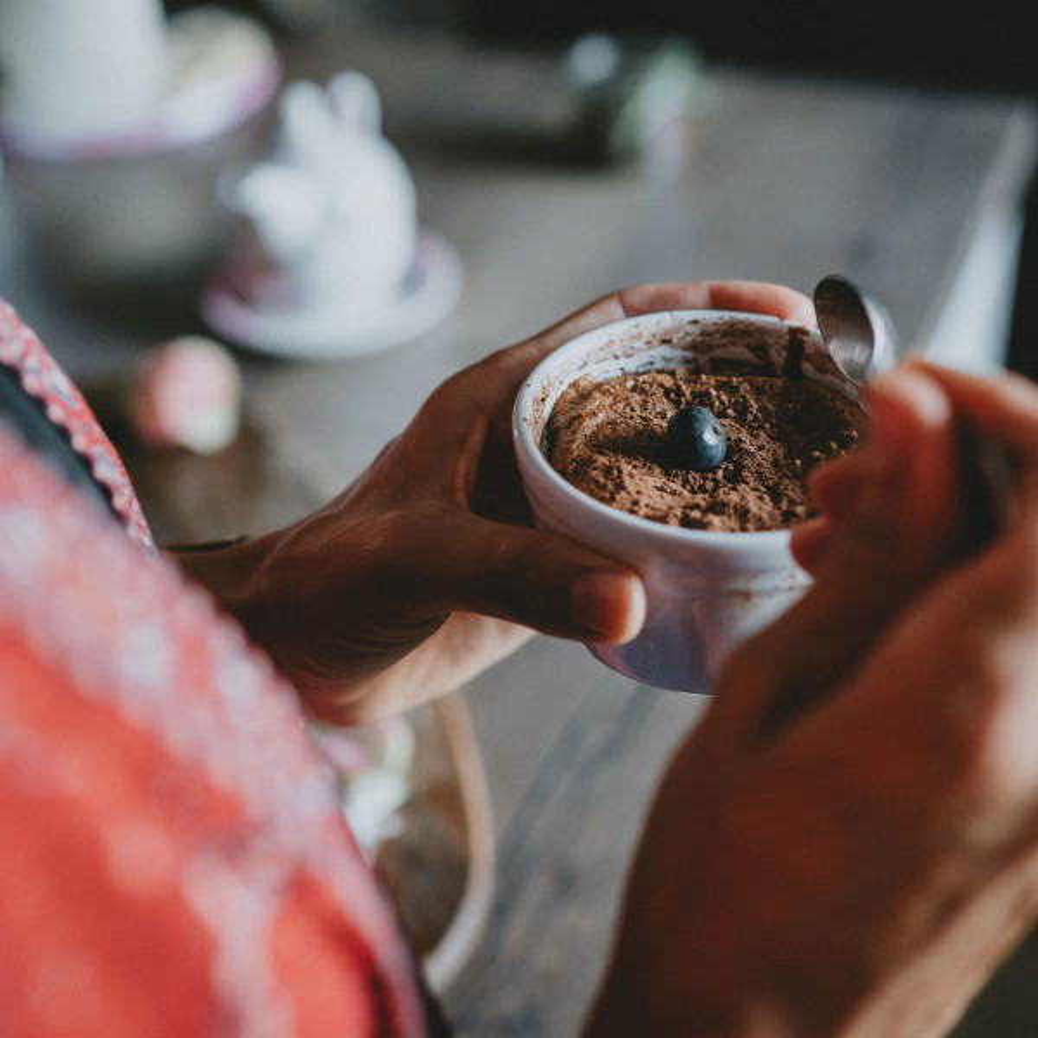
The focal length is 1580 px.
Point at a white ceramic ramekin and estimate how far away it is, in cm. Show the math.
Pixel: (668, 556)
Opposite edges: (658, 313), (689, 691)
Span in pixels = √((689 − 658)² + (691 − 313)²) = 379 px
Physical span ≈ 9.6 cm
Depth = focal length × physical span ÷ span in pixels = 1580 × 9.6 ÷ 379 = 40.0 cm
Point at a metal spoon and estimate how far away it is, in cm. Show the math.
Pixel: (877, 353)
Opposite edges: (819, 284), (1005, 516)
Span in pixels = √((1005 − 819)² + (516 − 284)²) = 297 px
Physical span ≈ 7.8 cm
Depth = focal length × physical span ÷ span in pixels = 1580 × 7.8 ÷ 297 = 41.5 cm
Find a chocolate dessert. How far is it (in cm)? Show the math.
Pixel: (687, 447)
Opposite edges: (545, 443), (850, 447)
Span in pixels = √((850 − 545)² + (447 − 443)²) = 305 px
Physical span ≈ 8.3 cm
Depth = focal length × physical span ÷ span in pixels = 1580 × 8.3 ÷ 305 = 43.0 cm
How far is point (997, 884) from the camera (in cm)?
33.1
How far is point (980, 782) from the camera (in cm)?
32.0
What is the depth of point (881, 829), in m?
0.325
